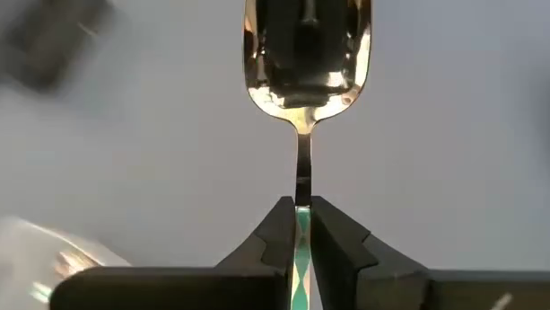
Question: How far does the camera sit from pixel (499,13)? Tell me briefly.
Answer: 308 millimeters.

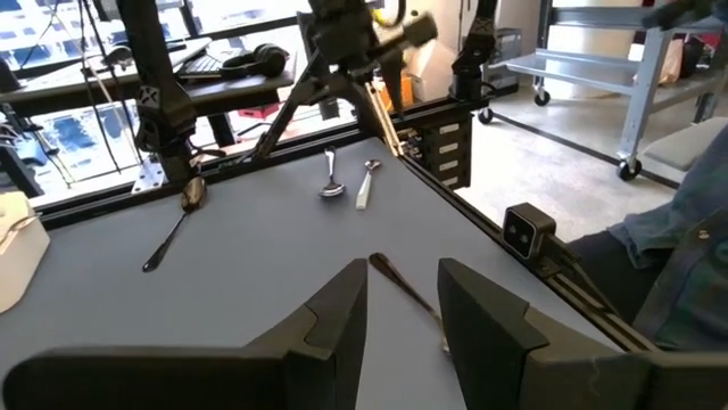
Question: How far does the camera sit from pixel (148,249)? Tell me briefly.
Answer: 506 millimeters.

